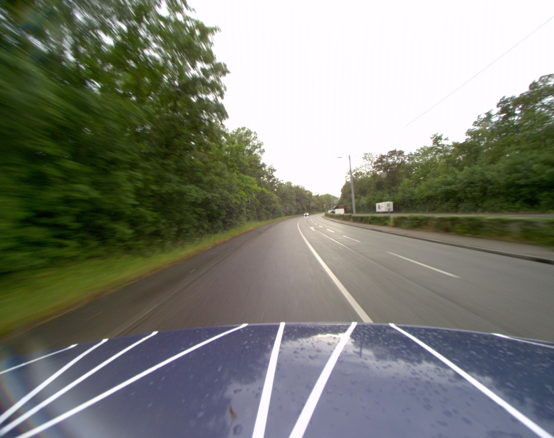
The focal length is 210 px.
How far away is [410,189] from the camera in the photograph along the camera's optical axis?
43.6 m

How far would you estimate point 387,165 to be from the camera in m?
57.0

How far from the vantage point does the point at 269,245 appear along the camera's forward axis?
11522 mm

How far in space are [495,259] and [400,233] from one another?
696cm

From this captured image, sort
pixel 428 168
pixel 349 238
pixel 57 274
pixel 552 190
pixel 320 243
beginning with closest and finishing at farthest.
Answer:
pixel 57 274, pixel 320 243, pixel 349 238, pixel 552 190, pixel 428 168

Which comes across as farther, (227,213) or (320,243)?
(227,213)

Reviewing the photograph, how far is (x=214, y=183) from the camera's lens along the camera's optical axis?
1461cm

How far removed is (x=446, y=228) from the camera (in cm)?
1094

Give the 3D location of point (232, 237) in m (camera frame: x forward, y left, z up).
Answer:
(14.46, 3.00, -1.22)

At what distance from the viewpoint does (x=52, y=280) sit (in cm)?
585

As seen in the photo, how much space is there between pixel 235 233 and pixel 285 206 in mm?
59035

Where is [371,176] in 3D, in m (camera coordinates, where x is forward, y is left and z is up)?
(75.54, -34.10, 15.46)

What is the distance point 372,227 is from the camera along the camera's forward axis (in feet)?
61.2

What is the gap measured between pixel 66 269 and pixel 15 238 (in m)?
1.81

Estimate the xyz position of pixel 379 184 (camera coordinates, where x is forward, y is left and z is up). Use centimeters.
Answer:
(6724, -3313, 1114)

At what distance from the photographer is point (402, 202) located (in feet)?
162

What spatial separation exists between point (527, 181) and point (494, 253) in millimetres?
22839

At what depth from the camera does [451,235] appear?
1047 centimetres

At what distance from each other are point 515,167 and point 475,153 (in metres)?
15.6

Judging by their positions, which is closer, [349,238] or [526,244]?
[526,244]

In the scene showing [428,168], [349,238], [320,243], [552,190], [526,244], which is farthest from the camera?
[428,168]

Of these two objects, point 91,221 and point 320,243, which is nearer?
point 91,221

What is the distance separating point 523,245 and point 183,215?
15.3 meters
